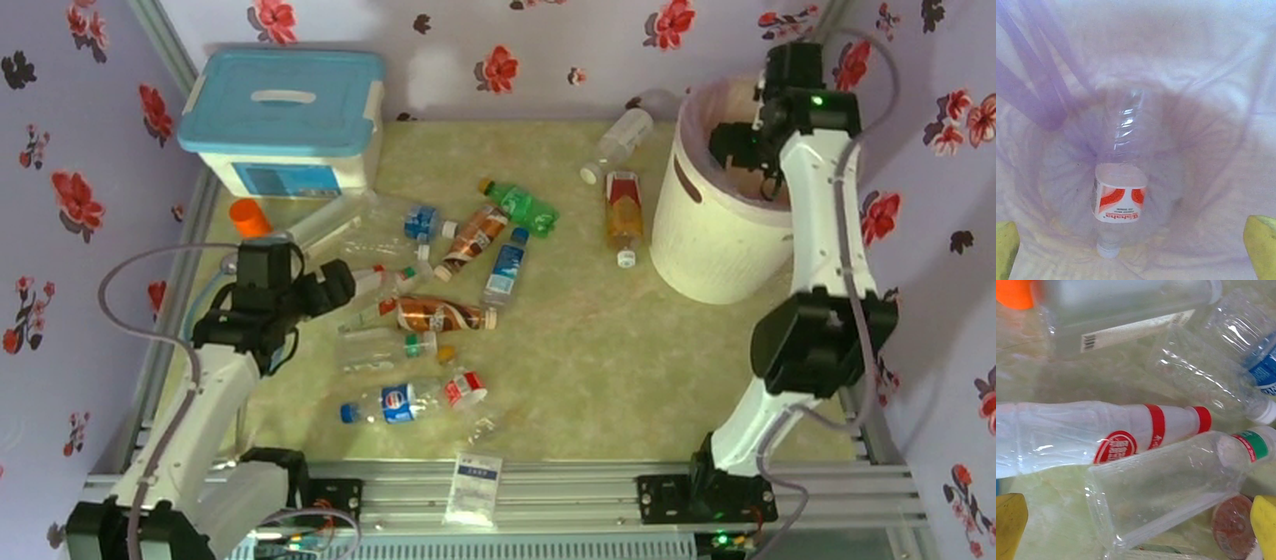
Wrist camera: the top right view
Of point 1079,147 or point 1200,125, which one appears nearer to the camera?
point 1200,125

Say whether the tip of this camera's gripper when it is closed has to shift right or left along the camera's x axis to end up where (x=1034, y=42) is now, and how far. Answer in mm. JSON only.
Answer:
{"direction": "left", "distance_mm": 64}

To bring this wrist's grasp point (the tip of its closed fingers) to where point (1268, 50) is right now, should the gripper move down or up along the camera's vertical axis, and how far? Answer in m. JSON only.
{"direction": "up", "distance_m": 0.091}

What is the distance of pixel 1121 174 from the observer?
263 millimetres

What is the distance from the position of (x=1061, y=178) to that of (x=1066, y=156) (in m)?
0.032

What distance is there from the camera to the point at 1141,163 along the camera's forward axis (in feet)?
0.973

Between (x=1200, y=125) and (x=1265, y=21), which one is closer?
(x=1265, y=21)

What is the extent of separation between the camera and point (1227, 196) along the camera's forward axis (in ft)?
0.794

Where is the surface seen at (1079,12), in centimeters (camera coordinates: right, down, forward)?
(-3.5, -7.8, 13.7)

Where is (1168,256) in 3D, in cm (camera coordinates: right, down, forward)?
(3.8, 13.6, 26.4)

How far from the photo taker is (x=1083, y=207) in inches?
12.84

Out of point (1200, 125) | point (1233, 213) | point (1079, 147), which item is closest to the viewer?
point (1233, 213)

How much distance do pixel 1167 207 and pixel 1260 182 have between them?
0.535 feet

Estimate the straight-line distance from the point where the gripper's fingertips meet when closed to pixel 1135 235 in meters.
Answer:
0.261

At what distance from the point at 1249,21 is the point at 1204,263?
206mm

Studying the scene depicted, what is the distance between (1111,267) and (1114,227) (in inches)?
1.82

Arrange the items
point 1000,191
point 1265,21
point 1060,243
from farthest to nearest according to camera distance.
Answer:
point 1060,243
point 1000,191
point 1265,21

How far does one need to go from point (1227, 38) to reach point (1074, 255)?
27.7cm

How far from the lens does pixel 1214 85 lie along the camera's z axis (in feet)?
0.638

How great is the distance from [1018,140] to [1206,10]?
0.198 metres

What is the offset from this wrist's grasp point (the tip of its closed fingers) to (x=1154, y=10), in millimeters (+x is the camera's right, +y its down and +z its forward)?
(14, -118, 49)

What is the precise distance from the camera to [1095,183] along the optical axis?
266 millimetres

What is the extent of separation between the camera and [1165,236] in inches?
12.20

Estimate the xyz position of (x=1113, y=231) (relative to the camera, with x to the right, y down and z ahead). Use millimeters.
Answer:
(-31, 122, 300)

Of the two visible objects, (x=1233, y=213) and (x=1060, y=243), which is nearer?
(x=1233, y=213)

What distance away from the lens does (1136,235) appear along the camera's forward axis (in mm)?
332

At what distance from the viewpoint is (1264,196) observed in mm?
192
